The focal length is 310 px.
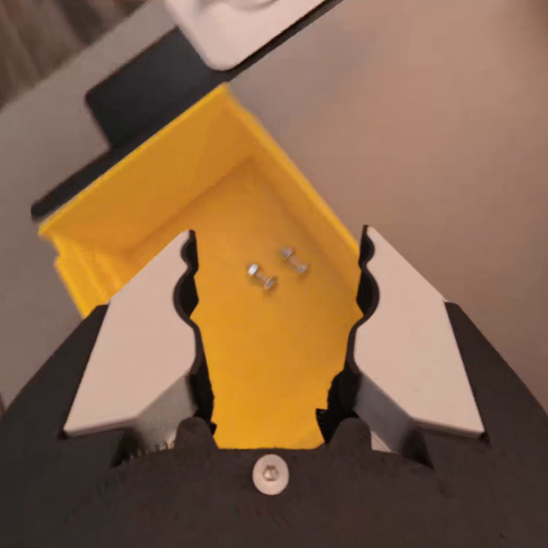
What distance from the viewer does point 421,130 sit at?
0.324 m

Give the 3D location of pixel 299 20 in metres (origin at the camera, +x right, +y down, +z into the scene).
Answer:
(0.031, -0.314, 0.368)

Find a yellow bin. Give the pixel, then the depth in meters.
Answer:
[166, 195], 0.333 meters

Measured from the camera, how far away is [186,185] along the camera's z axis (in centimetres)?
33.8

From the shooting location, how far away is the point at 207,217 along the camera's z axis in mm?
362

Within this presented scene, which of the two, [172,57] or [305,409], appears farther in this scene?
[172,57]

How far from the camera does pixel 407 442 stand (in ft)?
0.210

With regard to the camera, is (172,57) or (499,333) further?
(172,57)

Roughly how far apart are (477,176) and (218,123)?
265 mm

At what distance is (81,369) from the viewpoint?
7.4cm

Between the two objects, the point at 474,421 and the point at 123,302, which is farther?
the point at 123,302

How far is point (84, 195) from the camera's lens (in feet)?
0.902

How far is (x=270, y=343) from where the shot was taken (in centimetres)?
33.4

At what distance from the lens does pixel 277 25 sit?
14.36 inches

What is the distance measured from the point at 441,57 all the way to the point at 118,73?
0.402m

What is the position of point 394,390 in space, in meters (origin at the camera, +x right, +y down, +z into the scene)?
(0.026, 0.025, 0.067)

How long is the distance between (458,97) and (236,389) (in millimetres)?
390

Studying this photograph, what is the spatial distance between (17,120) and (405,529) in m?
0.598
